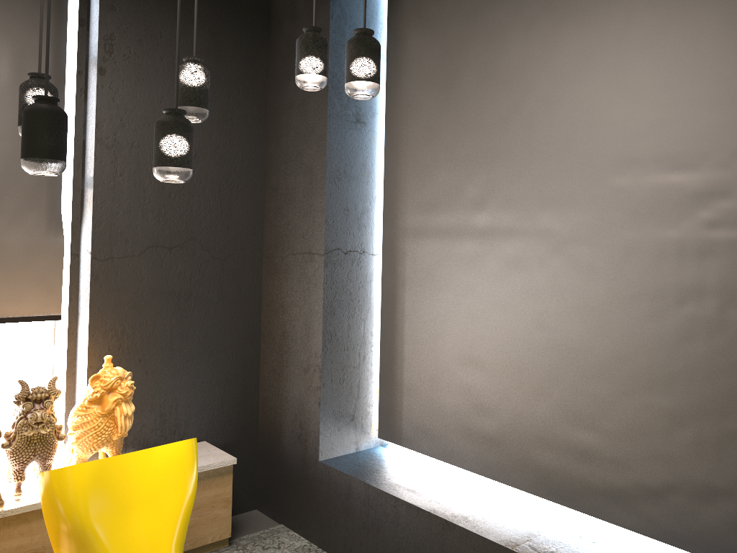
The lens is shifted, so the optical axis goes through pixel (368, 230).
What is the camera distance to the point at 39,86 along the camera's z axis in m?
2.18

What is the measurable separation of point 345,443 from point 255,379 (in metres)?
0.78

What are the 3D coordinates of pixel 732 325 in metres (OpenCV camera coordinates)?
(1.40, 0.37, 2.46)

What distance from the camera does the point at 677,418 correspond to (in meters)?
2.60

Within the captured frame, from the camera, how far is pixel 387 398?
393 centimetres

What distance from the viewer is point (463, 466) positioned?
345 centimetres

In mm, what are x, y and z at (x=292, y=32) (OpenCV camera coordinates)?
(-488, -1273, 4088)

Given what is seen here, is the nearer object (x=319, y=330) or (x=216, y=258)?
(x=319, y=330)

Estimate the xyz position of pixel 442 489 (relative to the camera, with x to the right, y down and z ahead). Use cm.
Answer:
(39, 136, 333)

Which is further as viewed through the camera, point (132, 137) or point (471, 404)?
point (132, 137)

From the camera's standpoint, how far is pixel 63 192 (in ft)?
12.5

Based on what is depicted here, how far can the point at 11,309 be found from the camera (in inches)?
137

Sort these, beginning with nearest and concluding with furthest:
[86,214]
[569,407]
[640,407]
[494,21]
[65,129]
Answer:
1. [65,129]
2. [640,407]
3. [569,407]
4. [494,21]
5. [86,214]

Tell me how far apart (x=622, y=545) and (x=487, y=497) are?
0.69 meters

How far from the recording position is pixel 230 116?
412cm

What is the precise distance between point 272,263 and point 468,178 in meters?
1.46

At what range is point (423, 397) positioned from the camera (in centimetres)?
369

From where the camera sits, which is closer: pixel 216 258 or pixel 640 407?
pixel 640 407

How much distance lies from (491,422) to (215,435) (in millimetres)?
1791

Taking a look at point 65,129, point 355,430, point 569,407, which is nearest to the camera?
point 65,129

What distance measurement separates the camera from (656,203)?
270cm

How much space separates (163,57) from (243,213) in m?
1.07

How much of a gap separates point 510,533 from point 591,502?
40cm
